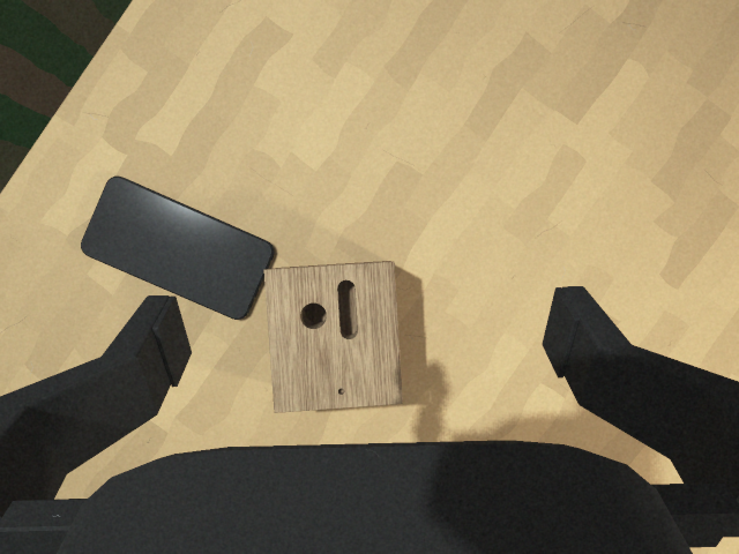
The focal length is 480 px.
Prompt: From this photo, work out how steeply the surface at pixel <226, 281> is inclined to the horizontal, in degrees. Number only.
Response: 0

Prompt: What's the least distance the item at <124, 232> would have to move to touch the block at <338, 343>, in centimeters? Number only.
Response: 0.7

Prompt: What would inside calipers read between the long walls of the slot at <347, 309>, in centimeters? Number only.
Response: 1.3

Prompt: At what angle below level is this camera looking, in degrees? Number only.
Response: 87

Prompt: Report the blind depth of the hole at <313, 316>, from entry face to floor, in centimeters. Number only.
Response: 3.5

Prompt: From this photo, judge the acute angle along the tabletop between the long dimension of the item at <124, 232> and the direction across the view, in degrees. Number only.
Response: 24

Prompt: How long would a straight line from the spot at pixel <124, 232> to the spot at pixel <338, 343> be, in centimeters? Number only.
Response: 20.6

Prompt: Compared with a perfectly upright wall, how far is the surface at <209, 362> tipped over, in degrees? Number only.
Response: 90

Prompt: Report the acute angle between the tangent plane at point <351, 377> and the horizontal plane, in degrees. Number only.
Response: 0

